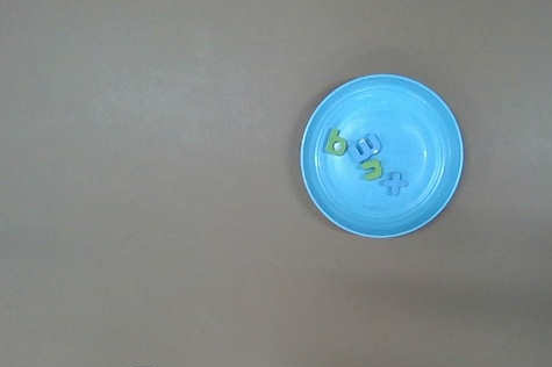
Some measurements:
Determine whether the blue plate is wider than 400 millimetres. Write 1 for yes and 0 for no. 0
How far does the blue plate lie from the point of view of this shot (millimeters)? around 571 millimetres
